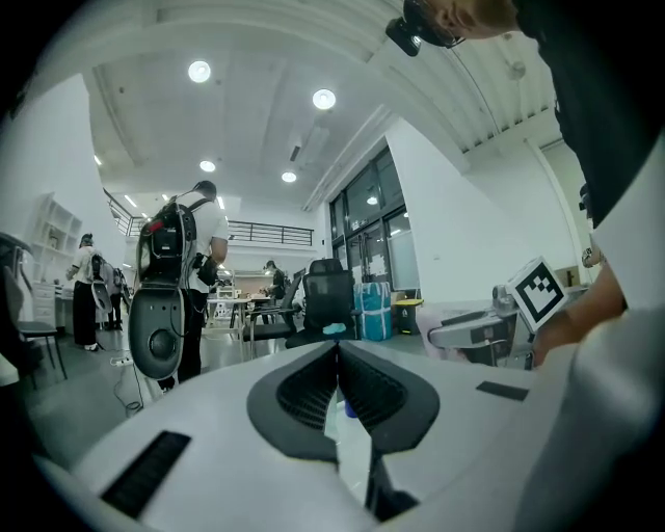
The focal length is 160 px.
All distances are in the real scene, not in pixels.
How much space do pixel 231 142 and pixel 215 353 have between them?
5.233m

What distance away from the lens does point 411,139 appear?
2.401 m

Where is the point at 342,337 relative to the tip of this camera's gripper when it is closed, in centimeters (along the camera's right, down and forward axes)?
(5.4, 46.9, 97.0)

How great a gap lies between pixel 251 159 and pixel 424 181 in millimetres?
4992

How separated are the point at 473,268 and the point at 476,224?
605 mm

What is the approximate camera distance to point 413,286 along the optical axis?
9.645 ft

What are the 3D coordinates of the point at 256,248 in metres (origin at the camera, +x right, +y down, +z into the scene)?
(-2.670, -0.571, 5.063)

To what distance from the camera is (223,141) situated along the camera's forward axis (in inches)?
127.83

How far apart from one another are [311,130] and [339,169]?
145.4 centimetres

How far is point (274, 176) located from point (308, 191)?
1.456 metres

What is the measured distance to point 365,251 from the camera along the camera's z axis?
4.123m

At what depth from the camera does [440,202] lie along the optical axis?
2.125 m

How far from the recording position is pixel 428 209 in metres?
2.305

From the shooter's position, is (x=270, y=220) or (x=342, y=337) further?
(x=270, y=220)

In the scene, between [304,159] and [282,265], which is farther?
[282,265]

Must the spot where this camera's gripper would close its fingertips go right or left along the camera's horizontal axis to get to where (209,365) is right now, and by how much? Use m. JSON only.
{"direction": "left", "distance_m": 1.395}

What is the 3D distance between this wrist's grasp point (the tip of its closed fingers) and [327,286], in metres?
1.380

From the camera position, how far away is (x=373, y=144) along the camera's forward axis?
10.860 ft

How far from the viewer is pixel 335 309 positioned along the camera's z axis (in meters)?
1.391

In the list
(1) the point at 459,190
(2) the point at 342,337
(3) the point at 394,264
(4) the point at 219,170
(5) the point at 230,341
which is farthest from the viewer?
(4) the point at 219,170

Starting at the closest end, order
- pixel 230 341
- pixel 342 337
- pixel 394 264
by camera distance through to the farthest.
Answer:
pixel 342 337 < pixel 230 341 < pixel 394 264

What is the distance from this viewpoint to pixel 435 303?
7.187 feet

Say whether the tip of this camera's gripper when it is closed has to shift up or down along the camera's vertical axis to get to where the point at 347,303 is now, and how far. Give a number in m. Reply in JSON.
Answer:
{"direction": "down", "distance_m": 0.295}

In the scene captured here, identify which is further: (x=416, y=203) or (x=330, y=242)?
(x=330, y=242)

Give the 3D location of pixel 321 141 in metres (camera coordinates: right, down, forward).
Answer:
(-0.341, -3.457, 3.714)

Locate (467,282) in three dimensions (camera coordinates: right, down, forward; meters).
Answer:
(1.869, 0.235, 1.812)

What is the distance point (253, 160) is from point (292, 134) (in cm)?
175.3
